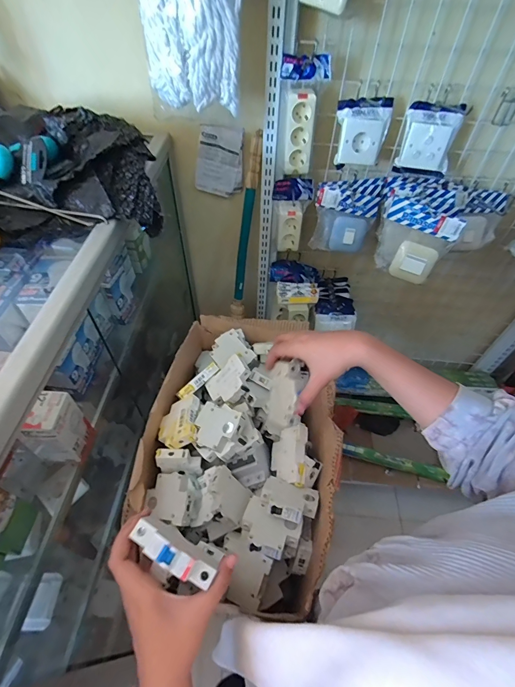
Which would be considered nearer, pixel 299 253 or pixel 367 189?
pixel 367 189

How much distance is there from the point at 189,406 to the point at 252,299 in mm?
668

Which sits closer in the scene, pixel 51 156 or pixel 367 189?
pixel 51 156

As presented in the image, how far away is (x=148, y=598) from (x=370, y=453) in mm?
1147

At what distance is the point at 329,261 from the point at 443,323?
586 millimetres

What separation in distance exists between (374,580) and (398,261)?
627 mm

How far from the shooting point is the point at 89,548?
2.824ft

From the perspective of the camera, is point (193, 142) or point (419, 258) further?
point (193, 142)

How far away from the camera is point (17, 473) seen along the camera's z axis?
70.5 centimetres

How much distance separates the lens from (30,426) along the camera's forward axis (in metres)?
0.48

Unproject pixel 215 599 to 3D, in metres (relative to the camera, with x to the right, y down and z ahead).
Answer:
(-0.037, 0.227, 0.306)

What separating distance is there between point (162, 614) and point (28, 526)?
12.94 inches

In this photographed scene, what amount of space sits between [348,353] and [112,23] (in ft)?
2.69

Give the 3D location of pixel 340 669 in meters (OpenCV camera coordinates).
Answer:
(0.054, 0.212, 0.223)

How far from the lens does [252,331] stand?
68.8cm

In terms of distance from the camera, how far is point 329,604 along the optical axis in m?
0.35

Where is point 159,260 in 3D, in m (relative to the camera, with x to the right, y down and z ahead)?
(-0.328, -0.279, 1.153)

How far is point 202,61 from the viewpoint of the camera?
2.012 feet

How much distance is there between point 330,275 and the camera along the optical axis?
3.687 feet

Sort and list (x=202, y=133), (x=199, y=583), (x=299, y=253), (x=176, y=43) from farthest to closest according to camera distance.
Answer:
(x=299, y=253)
(x=202, y=133)
(x=176, y=43)
(x=199, y=583)

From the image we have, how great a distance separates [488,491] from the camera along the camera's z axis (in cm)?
34.9

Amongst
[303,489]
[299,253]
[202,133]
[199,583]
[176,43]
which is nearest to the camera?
[199,583]

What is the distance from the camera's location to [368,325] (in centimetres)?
132.5
